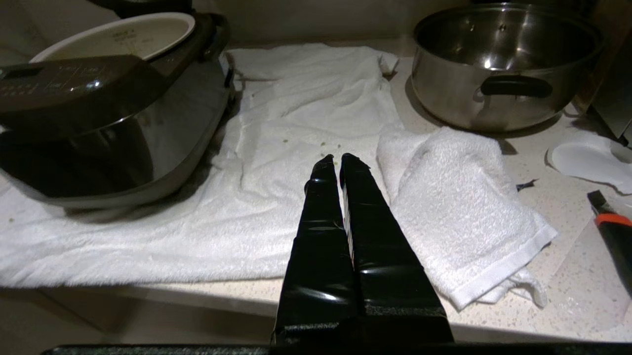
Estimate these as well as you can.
> how far is the spot at pixel (396, 191) from the spot at pixel (594, 257) in real life
Approx. 21.8 centimetres.
> How much more depth does the spot at pixel (17, 46) have than the spot at pixel (81, 190)?
Approx. 40.8 centimetres.
> Of the spot at pixel (147, 275) and the spot at pixel (68, 133), which lies nearer to the camera?
The spot at pixel (68, 133).
> Can you tell if the spot at pixel (103, 92) is closer to the camera than the spot at pixel (396, 191)?
Yes.
